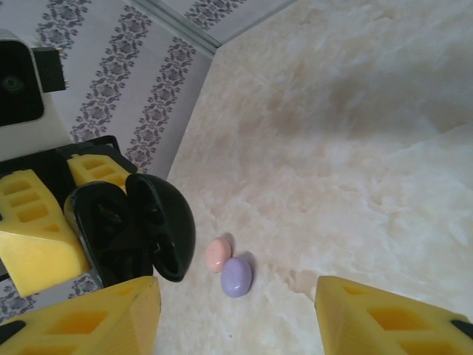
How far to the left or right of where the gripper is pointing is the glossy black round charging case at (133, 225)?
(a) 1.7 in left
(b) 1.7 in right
(a) 1.7 in left
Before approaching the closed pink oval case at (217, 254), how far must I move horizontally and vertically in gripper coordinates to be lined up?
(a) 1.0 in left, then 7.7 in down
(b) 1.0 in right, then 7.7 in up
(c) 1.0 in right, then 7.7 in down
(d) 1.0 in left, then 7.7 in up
(a) 1.0 in left, then 7.7 in down
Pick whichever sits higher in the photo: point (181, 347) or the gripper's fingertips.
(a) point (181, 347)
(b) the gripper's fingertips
(b) the gripper's fingertips
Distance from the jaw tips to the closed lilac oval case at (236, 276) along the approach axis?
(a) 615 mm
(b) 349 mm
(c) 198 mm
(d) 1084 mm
(c) 198 mm
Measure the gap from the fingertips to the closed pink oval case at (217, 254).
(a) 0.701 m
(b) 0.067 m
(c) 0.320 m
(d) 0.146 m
(c) 0.320 m
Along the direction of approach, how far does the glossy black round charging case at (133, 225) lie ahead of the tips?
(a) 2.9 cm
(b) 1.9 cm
(a) 2.9 cm
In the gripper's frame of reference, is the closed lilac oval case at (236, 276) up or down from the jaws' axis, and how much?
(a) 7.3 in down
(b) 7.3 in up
(a) 7.3 in down
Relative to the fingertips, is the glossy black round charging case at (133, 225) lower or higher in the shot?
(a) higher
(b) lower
(a) higher
